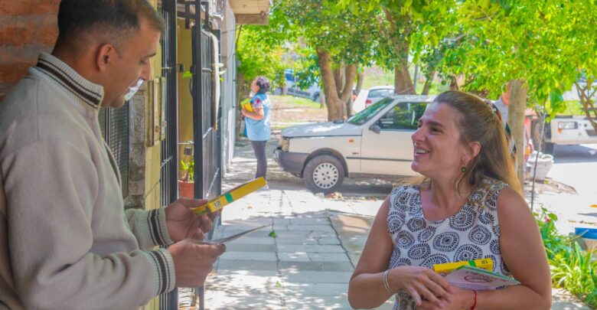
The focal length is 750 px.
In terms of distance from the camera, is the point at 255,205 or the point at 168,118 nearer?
the point at 168,118

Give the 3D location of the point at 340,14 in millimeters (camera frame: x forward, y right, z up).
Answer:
(16875, 934, 3135)

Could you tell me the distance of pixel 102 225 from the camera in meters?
1.99

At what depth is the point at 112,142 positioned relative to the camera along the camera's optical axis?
3236 mm

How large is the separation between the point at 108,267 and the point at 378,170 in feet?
39.9

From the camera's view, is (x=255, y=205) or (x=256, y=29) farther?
(x=256, y=29)

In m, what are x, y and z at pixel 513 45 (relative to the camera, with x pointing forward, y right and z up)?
(8.69, 2.48, 1.26)

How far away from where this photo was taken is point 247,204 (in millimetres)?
12281

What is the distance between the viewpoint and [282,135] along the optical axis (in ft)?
46.9

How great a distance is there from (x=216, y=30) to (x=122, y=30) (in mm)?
6845

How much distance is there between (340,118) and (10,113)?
64.8 feet

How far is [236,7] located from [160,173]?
1225cm

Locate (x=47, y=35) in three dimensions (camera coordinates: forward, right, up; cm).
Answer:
(272, -90, 43)

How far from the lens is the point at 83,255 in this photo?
1.81 meters

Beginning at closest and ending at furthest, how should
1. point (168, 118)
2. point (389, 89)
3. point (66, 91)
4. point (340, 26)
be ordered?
point (66, 91)
point (168, 118)
point (340, 26)
point (389, 89)

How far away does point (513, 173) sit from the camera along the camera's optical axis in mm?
3305

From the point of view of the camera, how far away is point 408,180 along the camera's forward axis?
11.7 feet

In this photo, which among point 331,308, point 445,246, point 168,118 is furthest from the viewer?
point 331,308

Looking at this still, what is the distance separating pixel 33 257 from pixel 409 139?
12.2m

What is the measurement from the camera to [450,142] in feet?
10.5

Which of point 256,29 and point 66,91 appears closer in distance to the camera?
point 66,91

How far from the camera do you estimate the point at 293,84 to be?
42844 millimetres

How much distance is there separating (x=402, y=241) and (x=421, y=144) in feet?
1.38
